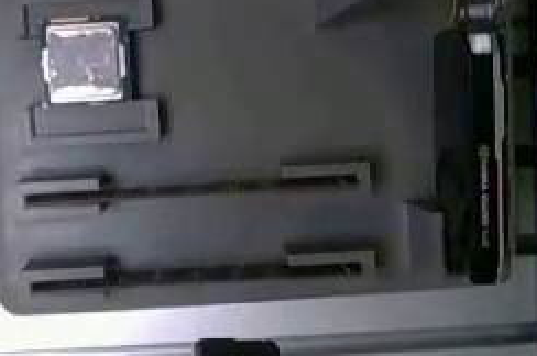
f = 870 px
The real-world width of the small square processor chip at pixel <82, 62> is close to 0.03 m.
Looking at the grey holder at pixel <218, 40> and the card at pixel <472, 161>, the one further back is the grey holder.
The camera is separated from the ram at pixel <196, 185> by 0.37 m.
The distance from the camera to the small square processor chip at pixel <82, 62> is 0.36 m.
